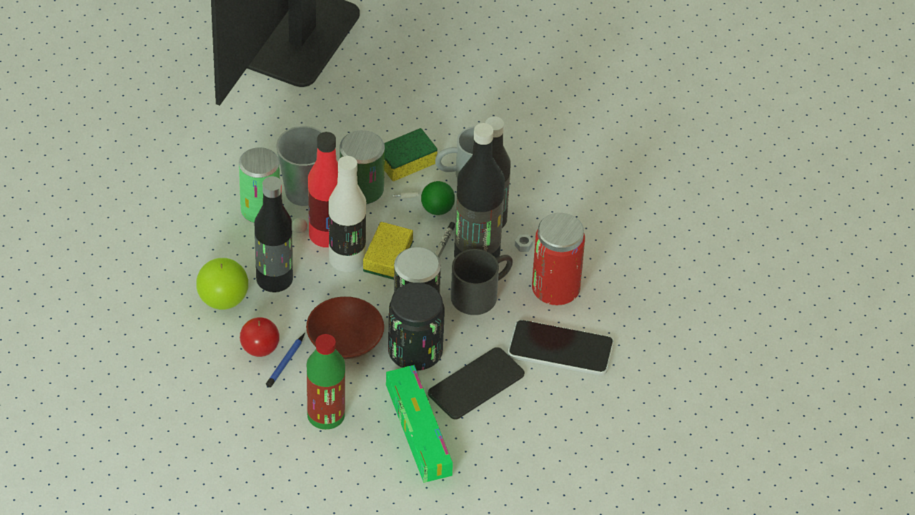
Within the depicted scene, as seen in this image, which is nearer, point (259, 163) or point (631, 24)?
point (259, 163)

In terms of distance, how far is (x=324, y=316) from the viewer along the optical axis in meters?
4.755

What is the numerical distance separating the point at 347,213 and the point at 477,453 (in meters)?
0.443

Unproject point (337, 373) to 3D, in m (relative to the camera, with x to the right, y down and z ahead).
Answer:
(-0.183, 0.177, 4.536)

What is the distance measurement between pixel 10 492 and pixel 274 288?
56.1cm

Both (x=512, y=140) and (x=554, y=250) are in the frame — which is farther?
(x=512, y=140)

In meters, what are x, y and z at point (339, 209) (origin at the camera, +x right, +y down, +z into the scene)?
(-0.188, -0.077, 4.730)

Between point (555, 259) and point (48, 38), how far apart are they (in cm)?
104.9

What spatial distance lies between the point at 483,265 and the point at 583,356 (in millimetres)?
227

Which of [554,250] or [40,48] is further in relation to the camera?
[40,48]

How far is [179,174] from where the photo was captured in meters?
4.965

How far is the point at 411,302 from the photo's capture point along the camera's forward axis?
4.638m

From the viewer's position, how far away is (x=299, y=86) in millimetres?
5100

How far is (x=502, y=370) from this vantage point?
4705 millimetres

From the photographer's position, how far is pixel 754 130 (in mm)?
5069

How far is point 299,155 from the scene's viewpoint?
4927mm

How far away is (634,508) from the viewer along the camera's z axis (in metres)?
4.549
